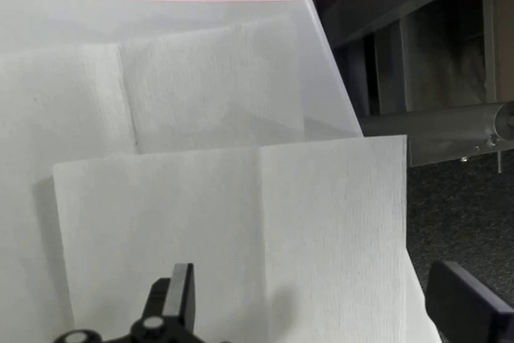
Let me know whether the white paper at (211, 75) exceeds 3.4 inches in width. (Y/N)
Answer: N
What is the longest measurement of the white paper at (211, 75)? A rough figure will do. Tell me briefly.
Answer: Roughly 3 inches.
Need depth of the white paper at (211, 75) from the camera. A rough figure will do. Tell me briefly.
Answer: Roughly 7 inches.
